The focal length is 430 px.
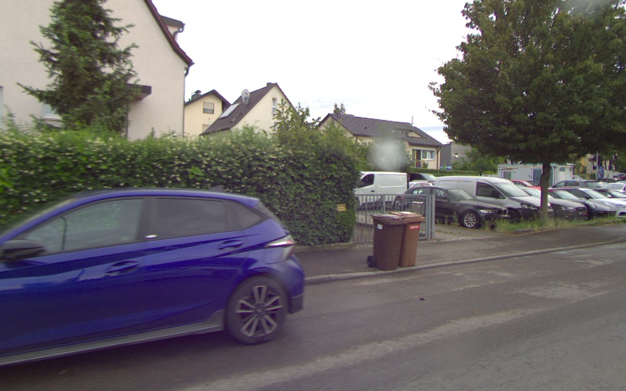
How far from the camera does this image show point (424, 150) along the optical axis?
53421mm

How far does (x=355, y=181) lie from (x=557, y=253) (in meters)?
4.52

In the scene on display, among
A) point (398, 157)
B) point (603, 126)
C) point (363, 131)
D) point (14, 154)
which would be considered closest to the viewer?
point (14, 154)

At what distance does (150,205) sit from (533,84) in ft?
36.3

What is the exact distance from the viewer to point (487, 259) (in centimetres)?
866

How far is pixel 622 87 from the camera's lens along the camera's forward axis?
1202 cm

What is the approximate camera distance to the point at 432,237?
10.5m

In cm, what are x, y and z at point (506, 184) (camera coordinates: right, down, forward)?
(730, -41, 1645)

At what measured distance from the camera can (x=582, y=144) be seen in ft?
44.5

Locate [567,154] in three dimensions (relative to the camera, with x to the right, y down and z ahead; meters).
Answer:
(8.41, -1.33, 14.42)

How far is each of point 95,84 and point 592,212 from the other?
1838 cm

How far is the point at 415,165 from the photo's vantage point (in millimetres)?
43031

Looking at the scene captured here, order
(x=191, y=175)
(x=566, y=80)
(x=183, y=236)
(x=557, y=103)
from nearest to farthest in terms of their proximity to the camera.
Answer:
(x=183, y=236) < (x=191, y=175) < (x=566, y=80) < (x=557, y=103)

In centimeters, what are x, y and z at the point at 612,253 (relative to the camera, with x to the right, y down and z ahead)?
(642, 119, 948)

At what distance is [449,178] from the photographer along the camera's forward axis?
719 inches

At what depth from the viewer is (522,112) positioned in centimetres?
1197

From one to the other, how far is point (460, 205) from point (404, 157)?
23382 millimetres

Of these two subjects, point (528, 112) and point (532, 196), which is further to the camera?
point (532, 196)

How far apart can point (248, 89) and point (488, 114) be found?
30.6 meters

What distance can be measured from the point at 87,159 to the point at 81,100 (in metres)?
2.52

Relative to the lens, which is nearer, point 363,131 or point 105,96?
point 105,96

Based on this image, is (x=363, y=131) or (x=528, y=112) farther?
(x=363, y=131)

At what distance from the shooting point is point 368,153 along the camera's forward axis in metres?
37.9
